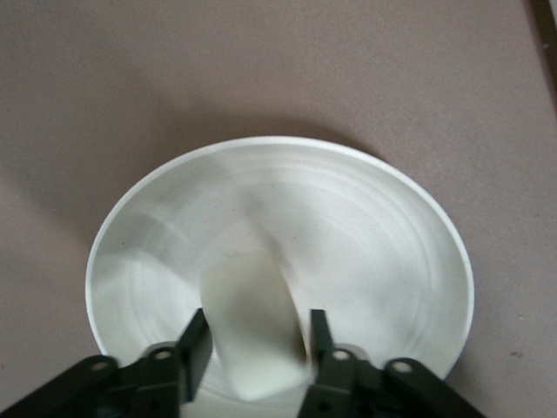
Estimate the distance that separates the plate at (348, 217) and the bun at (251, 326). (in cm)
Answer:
Roughly 6.9 centimeters
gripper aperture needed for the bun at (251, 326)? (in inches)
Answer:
Roughly 1.5 inches
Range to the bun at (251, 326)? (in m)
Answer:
Roughly 0.144 meters
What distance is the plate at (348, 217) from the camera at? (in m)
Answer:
Roughly 0.166 meters
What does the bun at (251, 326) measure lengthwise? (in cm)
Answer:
Roughly 6.7 centimeters
